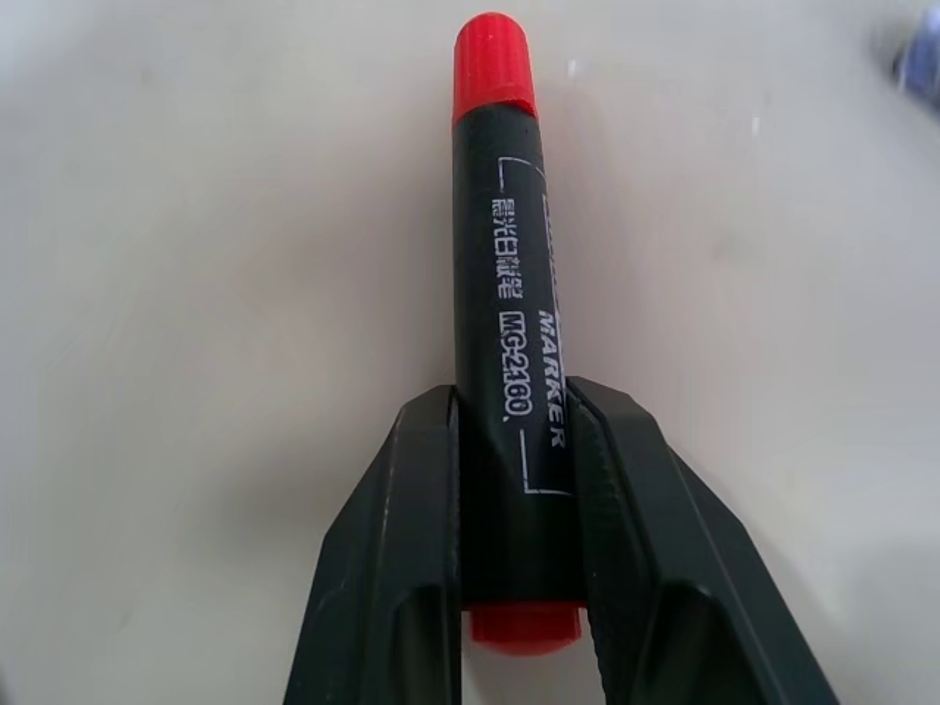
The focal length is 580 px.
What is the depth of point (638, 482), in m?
0.07
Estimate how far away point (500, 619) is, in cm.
7.7
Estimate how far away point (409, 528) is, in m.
0.06
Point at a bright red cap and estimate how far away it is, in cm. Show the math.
Position in the image: (491, 50)
Edges: (455, 69), (529, 63)
Apparent size = √((529 - 455)² + (69 - 63)²) = 74 px
Actual size ≈ 1.5 cm
Depth = focal length · actual size / apparent size = 580 · 1.5 / 74 = 11.8 cm
